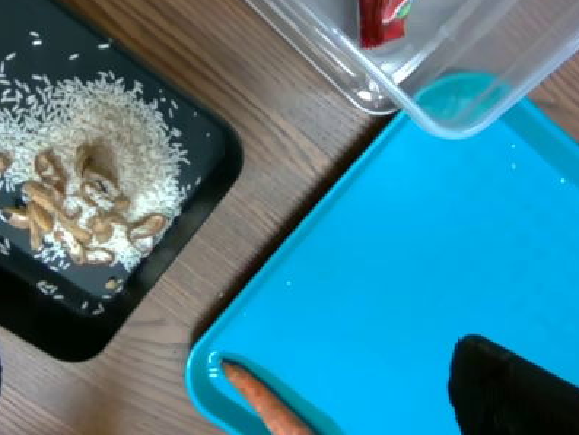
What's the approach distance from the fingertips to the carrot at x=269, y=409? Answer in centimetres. 16.3 centimetres
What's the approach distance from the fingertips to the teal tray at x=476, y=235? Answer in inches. 8.1 inches
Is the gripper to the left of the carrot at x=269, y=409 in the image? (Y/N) Y
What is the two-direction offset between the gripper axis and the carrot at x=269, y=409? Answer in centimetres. right 3.1 centimetres / down 22.1 centimetres
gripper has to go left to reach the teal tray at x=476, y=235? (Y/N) N
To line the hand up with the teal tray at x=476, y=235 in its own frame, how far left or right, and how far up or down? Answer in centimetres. right 17.2 centimetres / down 10.1 centimetres
